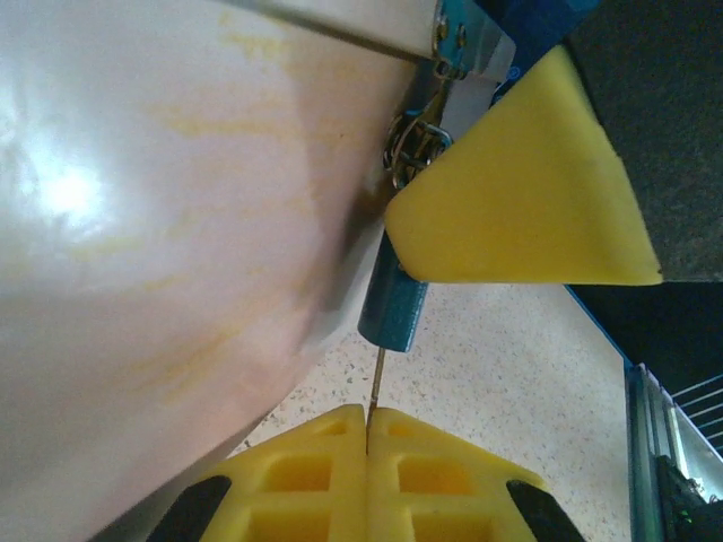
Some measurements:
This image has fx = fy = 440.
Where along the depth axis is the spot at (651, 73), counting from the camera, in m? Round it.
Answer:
That's 0.06 m.
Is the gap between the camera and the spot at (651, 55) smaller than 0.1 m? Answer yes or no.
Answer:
Yes.
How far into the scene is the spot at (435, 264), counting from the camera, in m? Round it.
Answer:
The depth is 0.08 m.
